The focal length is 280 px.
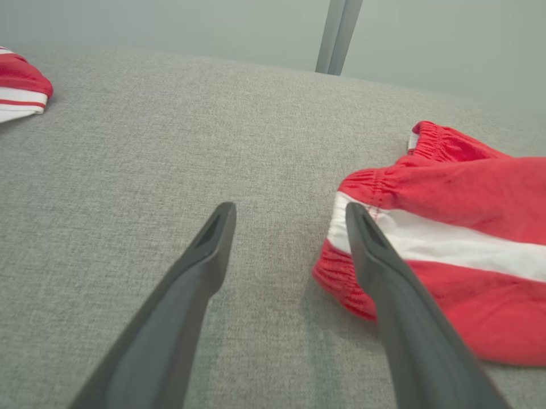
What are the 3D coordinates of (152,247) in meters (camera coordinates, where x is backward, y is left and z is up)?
(-0.148, 0.063, -0.022)

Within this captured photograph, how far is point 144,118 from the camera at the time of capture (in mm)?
220

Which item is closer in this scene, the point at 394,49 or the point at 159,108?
the point at 159,108

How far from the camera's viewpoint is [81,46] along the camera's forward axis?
1.026 feet

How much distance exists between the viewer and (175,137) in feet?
0.684

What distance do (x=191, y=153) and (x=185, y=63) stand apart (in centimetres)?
17.6

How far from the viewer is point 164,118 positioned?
223 millimetres

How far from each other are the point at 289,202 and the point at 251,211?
2.6cm

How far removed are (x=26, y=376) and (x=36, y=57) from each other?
32.0cm

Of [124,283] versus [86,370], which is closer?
[86,370]

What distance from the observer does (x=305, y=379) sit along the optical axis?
120 mm

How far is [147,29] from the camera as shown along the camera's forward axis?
576 mm

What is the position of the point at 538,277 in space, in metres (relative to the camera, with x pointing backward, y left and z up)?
(-0.132, -0.135, -0.038)

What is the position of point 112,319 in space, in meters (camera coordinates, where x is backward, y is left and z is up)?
(-0.125, 0.071, -0.051)

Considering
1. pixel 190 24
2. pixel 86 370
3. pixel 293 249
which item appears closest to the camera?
pixel 86 370

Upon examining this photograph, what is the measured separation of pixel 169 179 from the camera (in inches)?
7.06

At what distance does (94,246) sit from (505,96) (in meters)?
0.958

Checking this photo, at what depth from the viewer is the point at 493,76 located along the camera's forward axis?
0.658 m

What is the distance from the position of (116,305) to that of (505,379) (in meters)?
0.189

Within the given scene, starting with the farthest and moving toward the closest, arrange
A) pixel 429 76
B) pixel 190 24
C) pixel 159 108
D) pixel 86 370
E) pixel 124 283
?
pixel 429 76 > pixel 190 24 > pixel 159 108 > pixel 124 283 > pixel 86 370

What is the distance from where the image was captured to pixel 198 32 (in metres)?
0.584

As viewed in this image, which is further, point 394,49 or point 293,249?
point 394,49

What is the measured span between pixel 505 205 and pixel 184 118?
231mm
